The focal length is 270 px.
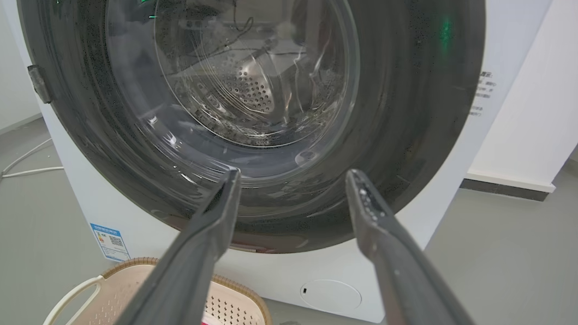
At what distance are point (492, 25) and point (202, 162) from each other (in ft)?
1.199

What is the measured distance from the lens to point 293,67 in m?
0.330

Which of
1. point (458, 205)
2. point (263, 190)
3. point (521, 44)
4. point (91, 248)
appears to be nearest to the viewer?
point (521, 44)

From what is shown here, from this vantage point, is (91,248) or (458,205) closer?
(91,248)

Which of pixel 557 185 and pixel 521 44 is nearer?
pixel 521 44

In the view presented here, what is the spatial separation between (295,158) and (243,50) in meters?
0.151

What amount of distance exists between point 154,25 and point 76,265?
0.604 metres

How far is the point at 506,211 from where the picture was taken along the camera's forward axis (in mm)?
854

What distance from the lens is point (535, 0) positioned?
22.0 cm

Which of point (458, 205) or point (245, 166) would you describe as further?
point (458, 205)

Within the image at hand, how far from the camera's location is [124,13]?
1.002 feet

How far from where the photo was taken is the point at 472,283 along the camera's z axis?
64.4cm

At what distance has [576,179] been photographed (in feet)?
3.421

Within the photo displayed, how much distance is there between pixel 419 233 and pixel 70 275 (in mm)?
728

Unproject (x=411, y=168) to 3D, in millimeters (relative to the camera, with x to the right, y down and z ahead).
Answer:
(123, 6, 273)

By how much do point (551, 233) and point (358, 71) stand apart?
3.065 feet

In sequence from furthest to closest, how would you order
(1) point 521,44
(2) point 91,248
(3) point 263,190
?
(2) point 91,248 → (3) point 263,190 → (1) point 521,44

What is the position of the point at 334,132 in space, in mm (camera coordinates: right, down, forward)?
(52, -35, 314)

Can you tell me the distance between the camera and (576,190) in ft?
3.230

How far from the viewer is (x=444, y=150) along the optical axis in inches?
9.96

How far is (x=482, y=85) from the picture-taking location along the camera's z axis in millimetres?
262

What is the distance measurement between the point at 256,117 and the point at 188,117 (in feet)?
0.338

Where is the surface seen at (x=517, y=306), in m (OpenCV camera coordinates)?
(0.522, 0.330, 0.595)
